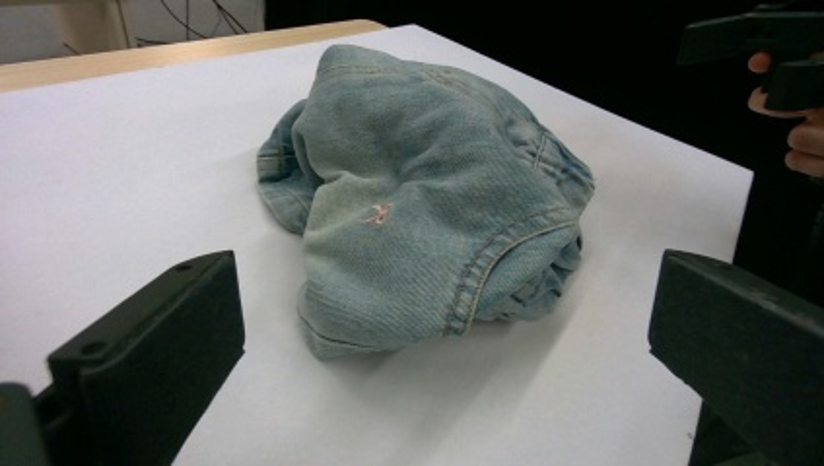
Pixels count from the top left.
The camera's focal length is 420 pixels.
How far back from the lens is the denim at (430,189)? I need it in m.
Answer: 0.198 metres.
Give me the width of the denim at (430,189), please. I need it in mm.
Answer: 195 millimetres.
